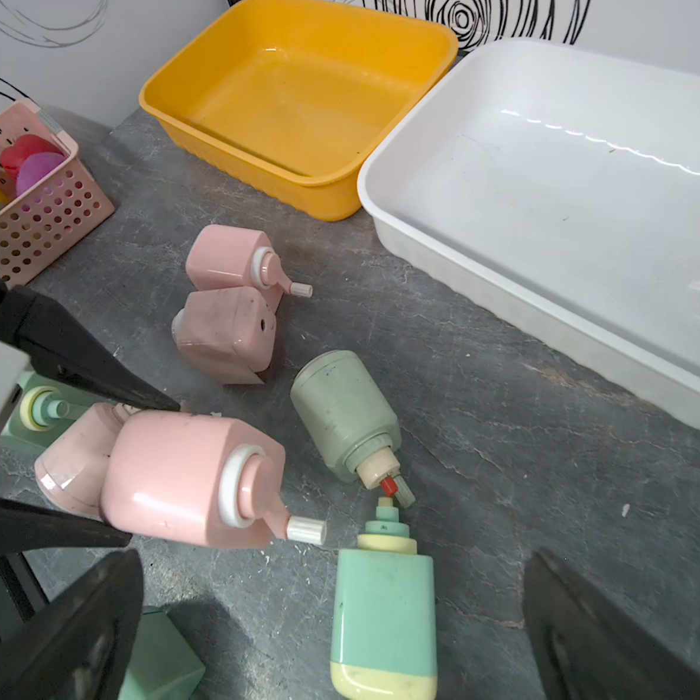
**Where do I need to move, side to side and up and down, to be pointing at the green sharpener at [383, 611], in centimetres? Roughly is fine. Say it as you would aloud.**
Three centimetres right, then twelve centimetres down.

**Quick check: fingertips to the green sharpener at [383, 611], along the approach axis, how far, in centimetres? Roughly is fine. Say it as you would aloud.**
Six centimetres.

